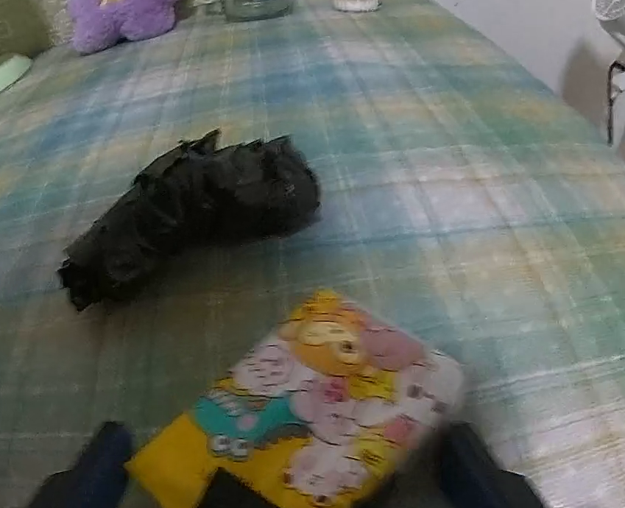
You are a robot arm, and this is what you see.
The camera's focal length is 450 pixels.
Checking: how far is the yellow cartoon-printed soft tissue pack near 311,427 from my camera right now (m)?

about 0.098 metres

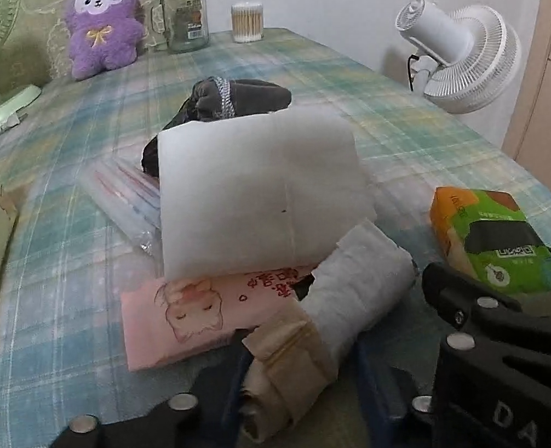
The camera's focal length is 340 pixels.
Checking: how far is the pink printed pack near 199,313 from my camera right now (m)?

about 0.128 metres

